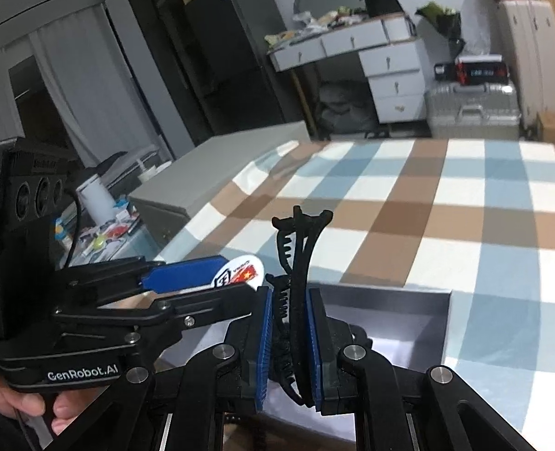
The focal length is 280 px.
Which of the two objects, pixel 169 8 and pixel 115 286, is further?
pixel 169 8

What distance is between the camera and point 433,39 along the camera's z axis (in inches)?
52.02

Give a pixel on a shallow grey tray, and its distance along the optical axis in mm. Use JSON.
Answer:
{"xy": [401, 303], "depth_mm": 163}

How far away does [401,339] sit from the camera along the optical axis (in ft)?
0.612

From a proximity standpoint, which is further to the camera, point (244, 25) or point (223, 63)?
point (223, 63)

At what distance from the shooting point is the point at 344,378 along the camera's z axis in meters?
0.072

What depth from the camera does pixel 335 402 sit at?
0.214 ft

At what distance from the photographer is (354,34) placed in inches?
50.79

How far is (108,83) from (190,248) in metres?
3.320

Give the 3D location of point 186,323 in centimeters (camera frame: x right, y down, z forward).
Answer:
(-4.3, 4.6, 12.3)

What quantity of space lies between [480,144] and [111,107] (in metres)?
3.502

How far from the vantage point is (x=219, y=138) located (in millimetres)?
854

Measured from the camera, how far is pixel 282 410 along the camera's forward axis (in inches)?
7.00

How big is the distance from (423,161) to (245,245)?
294mm

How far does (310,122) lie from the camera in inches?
79.76

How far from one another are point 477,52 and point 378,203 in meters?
1.466

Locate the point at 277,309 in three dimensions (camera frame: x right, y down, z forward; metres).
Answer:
(0.000, 0.038, 0.124)

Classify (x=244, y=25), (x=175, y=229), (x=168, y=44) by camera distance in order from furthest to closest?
1. (x=168, y=44)
2. (x=244, y=25)
3. (x=175, y=229)

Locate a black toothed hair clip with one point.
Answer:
(298, 252)
